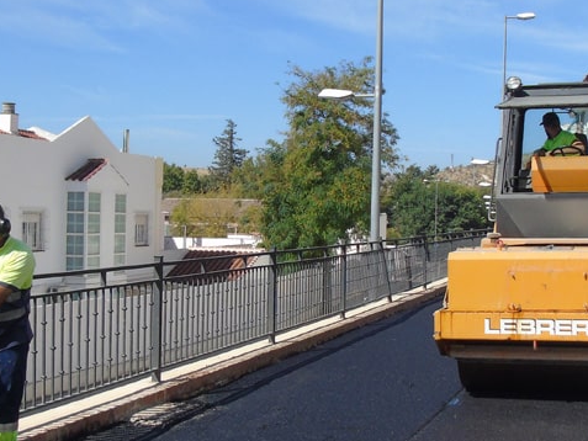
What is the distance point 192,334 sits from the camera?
920 cm

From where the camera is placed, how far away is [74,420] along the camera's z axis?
675 centimetres

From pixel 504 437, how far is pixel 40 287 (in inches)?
677

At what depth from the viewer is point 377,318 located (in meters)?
14.5

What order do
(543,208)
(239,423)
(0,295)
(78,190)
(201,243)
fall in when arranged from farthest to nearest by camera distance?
(201,243), (78,190), (543,208), (239,423), (0,295)

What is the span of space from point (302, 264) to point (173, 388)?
4174 mm

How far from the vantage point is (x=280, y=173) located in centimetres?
3204

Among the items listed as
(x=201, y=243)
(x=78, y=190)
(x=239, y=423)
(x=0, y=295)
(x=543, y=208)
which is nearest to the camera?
(x=0, y=295)

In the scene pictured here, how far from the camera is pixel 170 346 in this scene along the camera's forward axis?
878cm

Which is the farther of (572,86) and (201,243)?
(201,243)

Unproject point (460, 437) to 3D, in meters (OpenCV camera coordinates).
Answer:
(1.18, 1.55, 7.08)

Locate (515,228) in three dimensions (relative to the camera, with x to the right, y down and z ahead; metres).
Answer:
(2.01, 0.08, 9.10)

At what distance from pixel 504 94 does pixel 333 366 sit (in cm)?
318

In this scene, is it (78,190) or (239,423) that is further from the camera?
(78,190)

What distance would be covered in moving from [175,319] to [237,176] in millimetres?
38921

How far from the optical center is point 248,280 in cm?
1043

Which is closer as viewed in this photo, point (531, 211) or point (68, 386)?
point (68, 386)

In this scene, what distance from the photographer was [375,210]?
18.5 m

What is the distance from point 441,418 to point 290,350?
324 centimetres

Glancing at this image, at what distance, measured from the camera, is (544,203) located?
894 cm

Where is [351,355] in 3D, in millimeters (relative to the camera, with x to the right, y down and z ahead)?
(630, 1477, 10891)

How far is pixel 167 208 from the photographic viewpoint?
2964 inches

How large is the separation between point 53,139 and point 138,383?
19.1 meters
